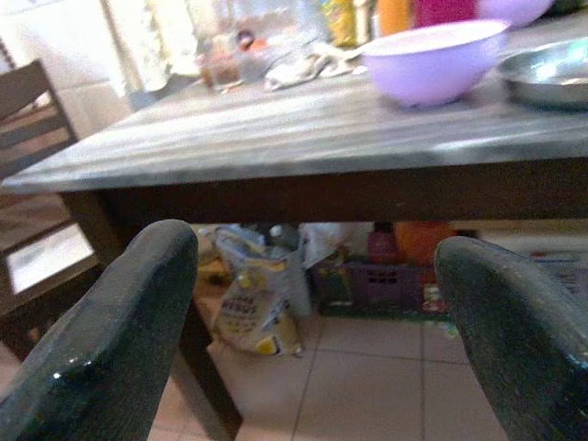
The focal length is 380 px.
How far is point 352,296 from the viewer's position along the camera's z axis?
1076 millimetres

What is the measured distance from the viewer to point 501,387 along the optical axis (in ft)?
0.24

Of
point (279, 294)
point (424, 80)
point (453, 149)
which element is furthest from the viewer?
point (279, 294)

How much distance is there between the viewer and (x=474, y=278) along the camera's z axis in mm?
81

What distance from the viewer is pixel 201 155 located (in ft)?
1.32

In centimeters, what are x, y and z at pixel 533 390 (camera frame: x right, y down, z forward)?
(4.1, 3.0, 6.4)

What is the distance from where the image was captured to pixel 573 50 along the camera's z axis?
371mm

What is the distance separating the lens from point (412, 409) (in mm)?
831

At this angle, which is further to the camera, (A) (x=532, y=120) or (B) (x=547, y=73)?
(B) (x=547, y=73)

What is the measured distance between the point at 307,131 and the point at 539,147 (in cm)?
21.3

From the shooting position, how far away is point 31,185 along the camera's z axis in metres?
0.47

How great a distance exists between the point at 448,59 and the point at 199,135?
29.8 centimetres

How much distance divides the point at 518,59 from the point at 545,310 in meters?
0.40

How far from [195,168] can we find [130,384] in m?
0.33

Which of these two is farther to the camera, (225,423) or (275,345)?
(275,345)

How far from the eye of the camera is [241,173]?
364 mm

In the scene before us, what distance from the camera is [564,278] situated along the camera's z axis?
2.411 feet

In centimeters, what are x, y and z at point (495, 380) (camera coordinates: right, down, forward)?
(4.0, 3.3, 7.6)

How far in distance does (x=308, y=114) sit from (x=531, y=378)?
420mm

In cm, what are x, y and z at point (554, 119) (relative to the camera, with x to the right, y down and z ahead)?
(20.4, -7.8, 29.6)

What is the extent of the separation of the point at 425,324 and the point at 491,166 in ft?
2.64

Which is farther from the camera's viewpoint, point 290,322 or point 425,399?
point 290,322

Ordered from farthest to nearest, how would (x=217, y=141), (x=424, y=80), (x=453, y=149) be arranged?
(x=217, y=141), (x=424, y=80), (x=453, y=149)
